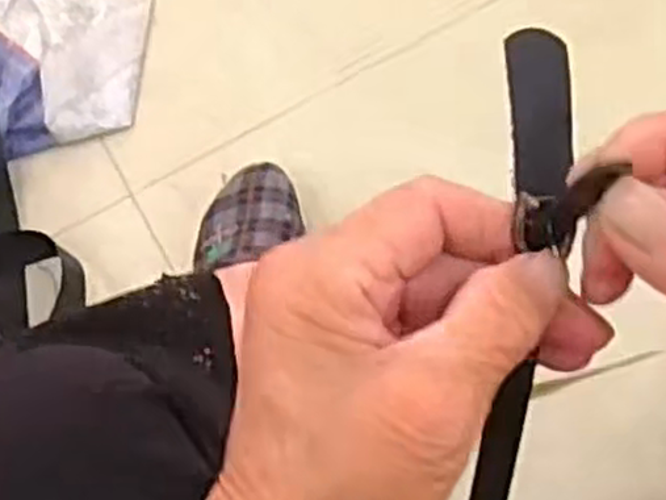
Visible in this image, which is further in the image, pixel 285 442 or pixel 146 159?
pixel 146 159

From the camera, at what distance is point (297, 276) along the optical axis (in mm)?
222

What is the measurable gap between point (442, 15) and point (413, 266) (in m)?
0.64

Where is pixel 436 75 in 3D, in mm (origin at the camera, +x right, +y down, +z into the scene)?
(91, -153, 811)

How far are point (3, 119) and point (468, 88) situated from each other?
408 mm

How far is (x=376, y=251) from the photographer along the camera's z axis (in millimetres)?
225

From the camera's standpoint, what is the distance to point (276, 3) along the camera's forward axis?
2.855ft

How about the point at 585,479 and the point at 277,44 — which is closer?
the point at 585,479

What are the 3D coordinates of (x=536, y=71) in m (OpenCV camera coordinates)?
(0.057, -0.050, 0.256)

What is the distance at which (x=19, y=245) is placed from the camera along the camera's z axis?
811 mm

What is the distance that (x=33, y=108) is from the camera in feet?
2.70

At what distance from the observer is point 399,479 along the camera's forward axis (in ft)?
0.69

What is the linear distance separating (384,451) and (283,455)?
23mm

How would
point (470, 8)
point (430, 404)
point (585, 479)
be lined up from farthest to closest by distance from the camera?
point (470, 8) → point (585, 479) → point (430, 404)

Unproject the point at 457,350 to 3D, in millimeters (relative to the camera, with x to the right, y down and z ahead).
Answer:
(29, 23, 217)

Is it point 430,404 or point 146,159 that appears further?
point 146,159

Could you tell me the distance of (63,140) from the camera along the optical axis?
814mm

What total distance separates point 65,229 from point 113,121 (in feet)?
0.34

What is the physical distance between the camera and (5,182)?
2.646 ft

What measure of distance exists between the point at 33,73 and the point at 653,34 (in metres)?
0.55

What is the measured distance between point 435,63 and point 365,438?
2.116 ft

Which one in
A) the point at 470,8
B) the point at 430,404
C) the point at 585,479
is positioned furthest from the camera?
the point at 470,8

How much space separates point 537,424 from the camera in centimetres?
73.5
